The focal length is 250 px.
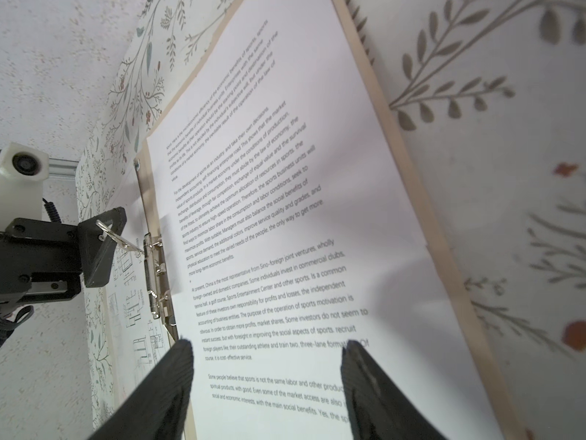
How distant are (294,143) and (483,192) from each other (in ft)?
0.275

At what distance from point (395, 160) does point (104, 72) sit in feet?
1.585

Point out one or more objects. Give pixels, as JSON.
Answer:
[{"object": "raised wire lever", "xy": [118, 239]}]

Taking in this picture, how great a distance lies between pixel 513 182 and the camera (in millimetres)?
86

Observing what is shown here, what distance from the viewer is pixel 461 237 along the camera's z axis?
0.310 feet

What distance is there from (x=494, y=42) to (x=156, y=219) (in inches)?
10.62

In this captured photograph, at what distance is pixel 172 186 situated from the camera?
0.722ft

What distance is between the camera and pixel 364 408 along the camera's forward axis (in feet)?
0.257

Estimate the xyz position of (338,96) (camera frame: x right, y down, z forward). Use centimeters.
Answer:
(2.1, -5.5, 11.9)

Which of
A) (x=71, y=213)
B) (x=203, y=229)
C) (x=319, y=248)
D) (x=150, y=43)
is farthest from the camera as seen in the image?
(x=71, y=213)

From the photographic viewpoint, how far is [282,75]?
0.457ft

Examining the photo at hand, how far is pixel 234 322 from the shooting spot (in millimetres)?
174

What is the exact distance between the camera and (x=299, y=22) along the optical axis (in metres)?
0.131

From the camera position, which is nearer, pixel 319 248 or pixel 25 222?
pixel 319 248

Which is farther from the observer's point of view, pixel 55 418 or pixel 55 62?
pixel 55 418

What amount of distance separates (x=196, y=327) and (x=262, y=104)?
0.565 ft

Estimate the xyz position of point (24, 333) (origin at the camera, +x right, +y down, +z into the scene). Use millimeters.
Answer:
(-569, 225, 466)

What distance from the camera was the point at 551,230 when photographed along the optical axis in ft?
0.269
